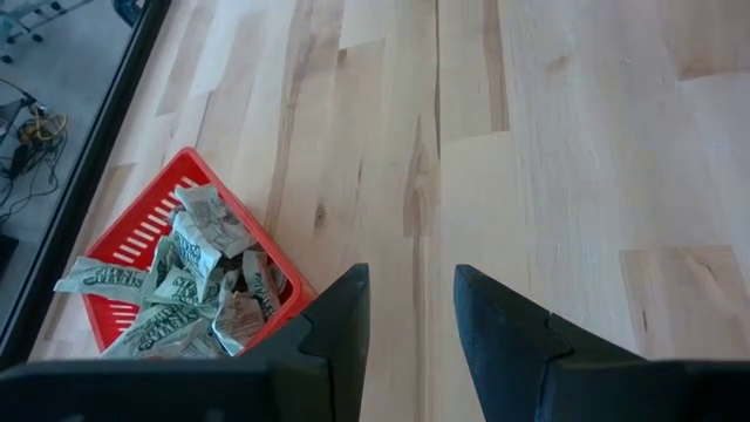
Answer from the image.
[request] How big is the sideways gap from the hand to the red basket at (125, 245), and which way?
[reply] Left by 18.5 cm.
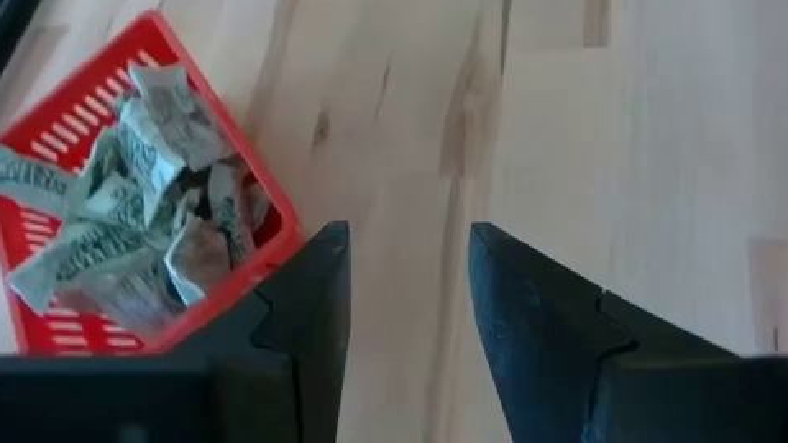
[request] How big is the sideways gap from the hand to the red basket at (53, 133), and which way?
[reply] Left by 16.5 cm.
